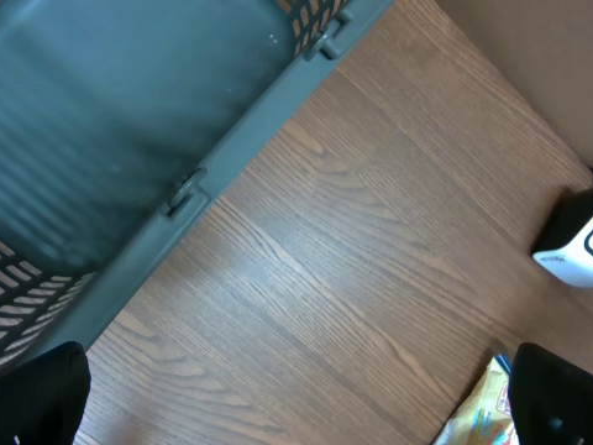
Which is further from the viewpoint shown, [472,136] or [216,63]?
[472,136]

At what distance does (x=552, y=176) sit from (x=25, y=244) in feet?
2.142

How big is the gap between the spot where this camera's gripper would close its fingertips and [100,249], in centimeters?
35.3

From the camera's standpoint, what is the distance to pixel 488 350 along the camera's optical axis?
533mm

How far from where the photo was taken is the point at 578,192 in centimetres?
57.5

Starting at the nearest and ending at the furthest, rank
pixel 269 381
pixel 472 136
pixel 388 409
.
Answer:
1. pixel 269 381
2. pixel 388 409
3. pixel 472 136

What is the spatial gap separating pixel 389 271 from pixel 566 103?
0.319m

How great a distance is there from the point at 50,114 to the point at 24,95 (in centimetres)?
2.8

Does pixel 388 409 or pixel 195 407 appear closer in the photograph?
pixel 195 407

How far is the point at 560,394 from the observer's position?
77mm

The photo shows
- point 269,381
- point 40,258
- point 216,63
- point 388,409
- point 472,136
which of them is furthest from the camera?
point 472,136

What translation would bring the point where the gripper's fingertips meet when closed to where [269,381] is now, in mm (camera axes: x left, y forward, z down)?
(29, 364, 148)

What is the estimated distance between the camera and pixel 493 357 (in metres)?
0.534

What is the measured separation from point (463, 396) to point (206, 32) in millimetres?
539

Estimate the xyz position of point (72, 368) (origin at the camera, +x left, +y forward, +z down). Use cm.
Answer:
(4.7, 8.3, 3.1)

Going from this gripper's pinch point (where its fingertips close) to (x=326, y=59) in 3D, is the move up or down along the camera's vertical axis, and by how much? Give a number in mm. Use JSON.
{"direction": "up", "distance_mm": 111}

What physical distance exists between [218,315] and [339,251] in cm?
15.9

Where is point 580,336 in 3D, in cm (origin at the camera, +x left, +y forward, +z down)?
(-40.4, 57.1, 16.3)

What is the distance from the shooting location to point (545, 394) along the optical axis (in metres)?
0.080

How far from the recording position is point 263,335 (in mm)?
459

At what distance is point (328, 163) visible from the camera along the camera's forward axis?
0.483 metres

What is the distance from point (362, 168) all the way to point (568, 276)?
321 millimetres

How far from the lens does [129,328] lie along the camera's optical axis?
42.2 centimetres

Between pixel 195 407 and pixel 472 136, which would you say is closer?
pixel 195 407

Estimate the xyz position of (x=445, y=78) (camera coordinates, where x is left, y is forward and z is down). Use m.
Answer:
(-0.195, 0.527, -0.189)

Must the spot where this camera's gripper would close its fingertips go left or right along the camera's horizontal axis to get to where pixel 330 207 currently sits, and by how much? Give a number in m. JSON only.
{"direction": "right", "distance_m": 0.042}

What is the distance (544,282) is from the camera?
0.557 m
